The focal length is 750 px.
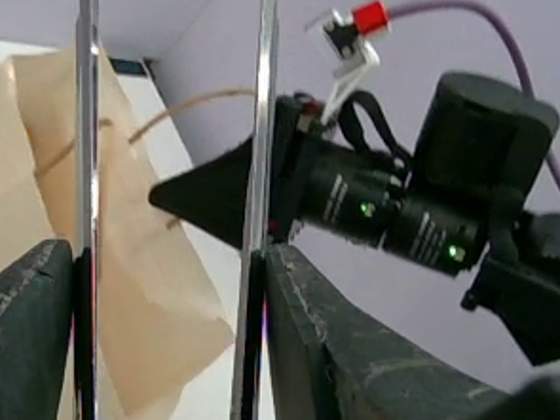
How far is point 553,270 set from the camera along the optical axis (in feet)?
1.44

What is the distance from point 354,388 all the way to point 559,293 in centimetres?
37.8

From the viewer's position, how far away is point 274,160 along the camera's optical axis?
18.03 inches

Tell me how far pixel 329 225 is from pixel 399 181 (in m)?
0.05

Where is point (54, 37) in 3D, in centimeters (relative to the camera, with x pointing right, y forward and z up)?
(-31.2, 99.5, 23.9)

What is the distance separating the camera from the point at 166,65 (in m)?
1.17

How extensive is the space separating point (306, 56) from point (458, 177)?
0.60m

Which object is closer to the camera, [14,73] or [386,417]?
[386,417]

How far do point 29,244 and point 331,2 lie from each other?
2.178ft

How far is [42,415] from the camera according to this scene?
122mm

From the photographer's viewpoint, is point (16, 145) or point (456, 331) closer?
point (16, 145)

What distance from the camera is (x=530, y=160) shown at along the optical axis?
1.432 feet

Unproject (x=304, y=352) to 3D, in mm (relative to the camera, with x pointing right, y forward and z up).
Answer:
(3, 98, -18)

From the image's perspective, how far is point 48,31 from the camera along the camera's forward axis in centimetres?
97.6

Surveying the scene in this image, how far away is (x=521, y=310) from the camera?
436 mm

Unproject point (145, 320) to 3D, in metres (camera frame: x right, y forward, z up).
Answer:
(-0.088, 0.481, -0.071)

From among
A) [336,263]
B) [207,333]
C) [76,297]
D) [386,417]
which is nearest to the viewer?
[386,417]

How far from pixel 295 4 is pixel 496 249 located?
660 mm

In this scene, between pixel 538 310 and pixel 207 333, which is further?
pixel 207 333

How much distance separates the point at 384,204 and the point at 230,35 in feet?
2.25

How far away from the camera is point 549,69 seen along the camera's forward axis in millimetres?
830

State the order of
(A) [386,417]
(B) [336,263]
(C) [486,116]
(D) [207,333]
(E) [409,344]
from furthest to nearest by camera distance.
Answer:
(B) [336,263] → (D) [207,333] → (C) [486,116] → (E) [409,344] → (A) [386,417]

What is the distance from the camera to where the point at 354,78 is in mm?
459
